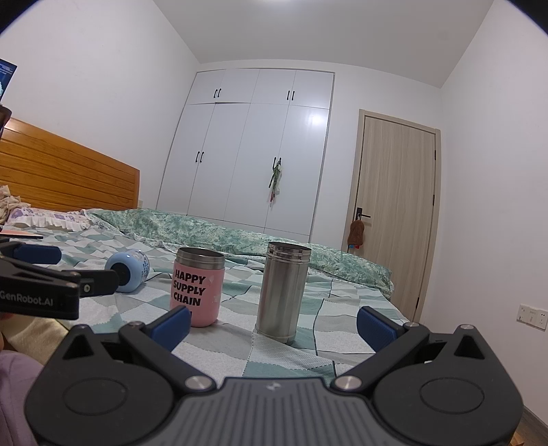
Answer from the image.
Estimate how far from the lens the spot at x=180, y=204 is. In cm, please.
255
Can you see whether the spot at x=470, y=343 or the spot at x=406, y=269 is farther from the camera?
spot at x=406, y=269
How much more remote from the camera is the spot at x=355, y=115 than the spot at x=389, y=325 in cm?
214
i need the depth for the spot at x=156, y=126
In cm, please.
226
Estimate the camera's range to the spot at x=130, y=173. In cm, please.
203
need distance the spot at x=406, y=269 to the spot at x=355, y=115
In cm, please.
160
